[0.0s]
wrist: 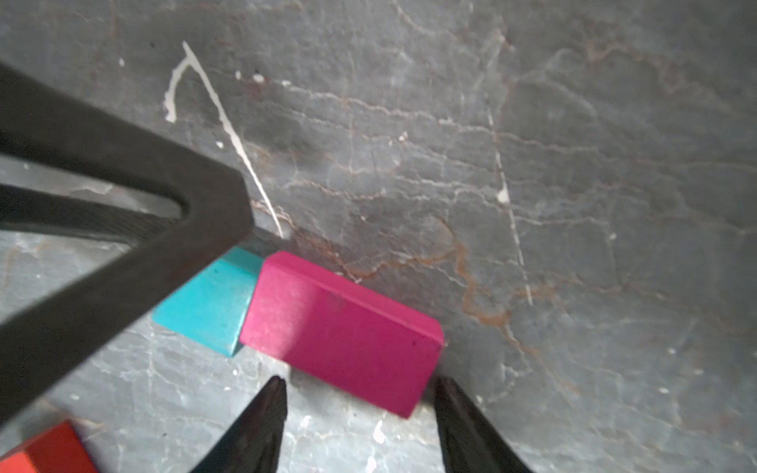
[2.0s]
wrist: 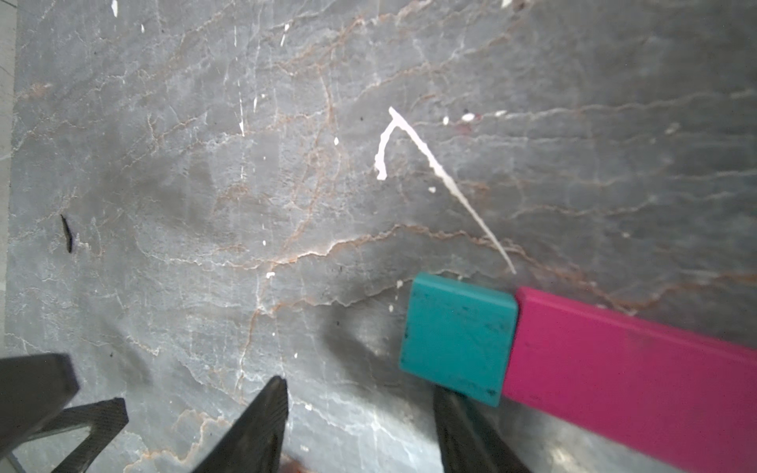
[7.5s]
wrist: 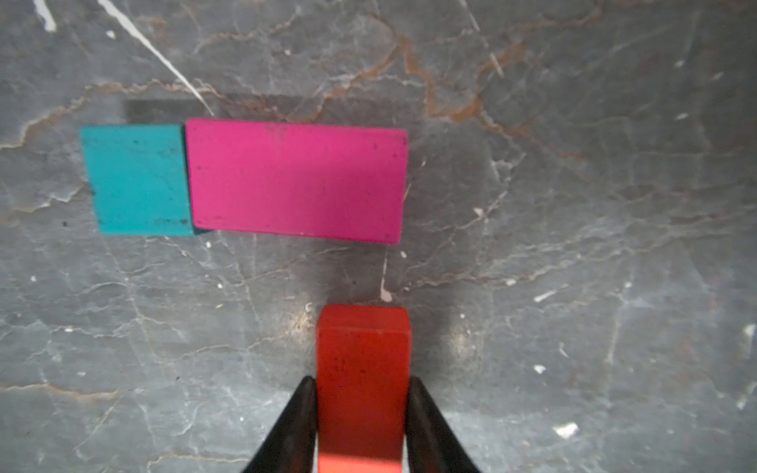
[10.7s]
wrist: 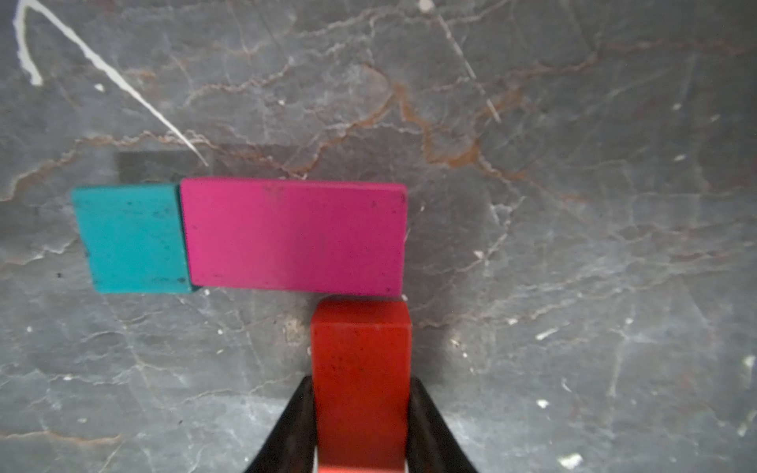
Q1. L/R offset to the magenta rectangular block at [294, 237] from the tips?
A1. 0.8 inches to the left or so.

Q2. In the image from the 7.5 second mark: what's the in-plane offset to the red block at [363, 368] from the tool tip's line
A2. The move is 0.1 inches to the left and 0.8 inches up.

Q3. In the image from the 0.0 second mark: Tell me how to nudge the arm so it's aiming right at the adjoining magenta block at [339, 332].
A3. Move the gripper 0.3 inches to the left and 1.1 inches up.

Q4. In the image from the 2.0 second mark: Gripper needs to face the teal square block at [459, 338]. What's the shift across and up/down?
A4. 1.1 inches to the right and 1.0 inches up, roughly.

